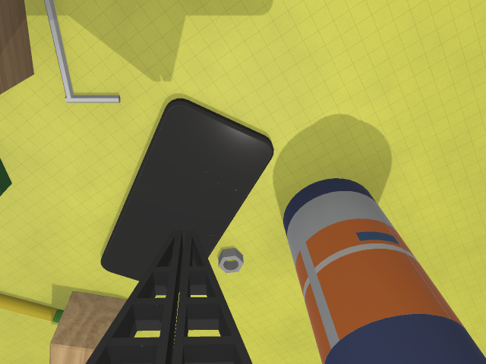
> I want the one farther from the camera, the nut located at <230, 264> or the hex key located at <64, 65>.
Farther: the nut
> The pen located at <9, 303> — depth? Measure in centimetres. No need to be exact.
Approximately 26 centimetres.
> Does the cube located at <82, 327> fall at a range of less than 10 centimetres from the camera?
no
